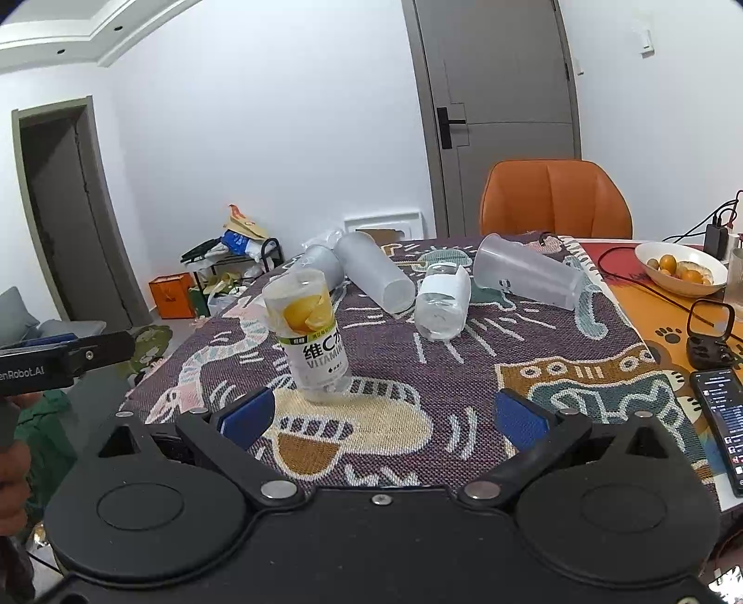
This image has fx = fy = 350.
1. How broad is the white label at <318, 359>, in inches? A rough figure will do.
About 2 inches.
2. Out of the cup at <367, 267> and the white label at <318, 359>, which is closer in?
The white label.
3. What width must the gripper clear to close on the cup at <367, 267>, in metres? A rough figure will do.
About 0.06 metres.
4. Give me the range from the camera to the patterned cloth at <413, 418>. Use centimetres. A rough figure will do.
About 30 centimetres.
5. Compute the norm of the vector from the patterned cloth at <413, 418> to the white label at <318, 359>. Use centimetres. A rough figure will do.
About 10 centimetres.
